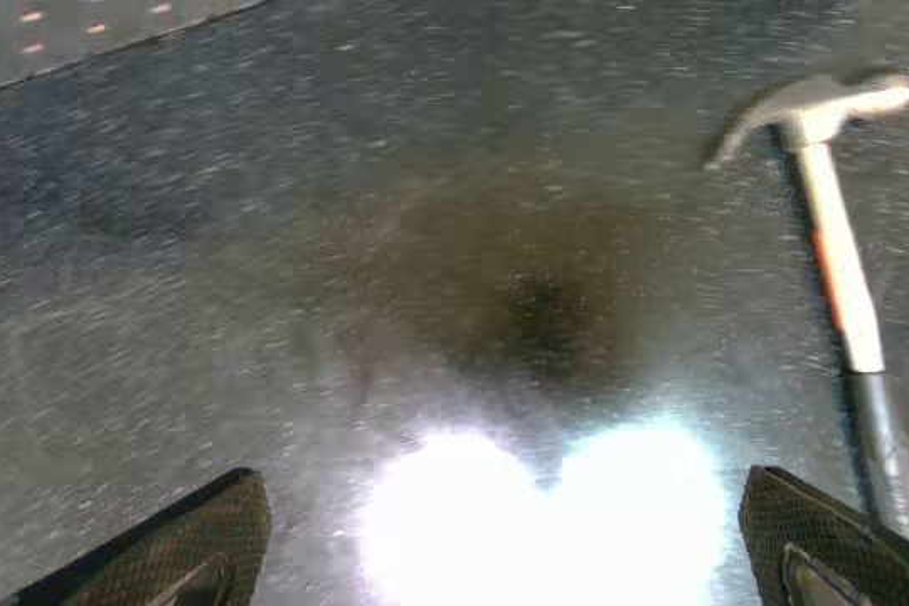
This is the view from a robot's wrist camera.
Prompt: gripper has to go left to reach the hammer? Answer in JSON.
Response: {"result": false}

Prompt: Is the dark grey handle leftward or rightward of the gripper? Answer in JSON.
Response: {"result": "right"}

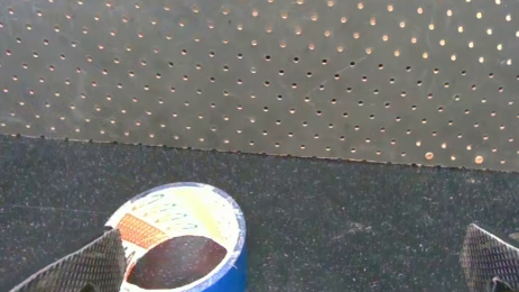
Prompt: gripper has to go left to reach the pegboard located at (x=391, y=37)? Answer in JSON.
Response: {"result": false}

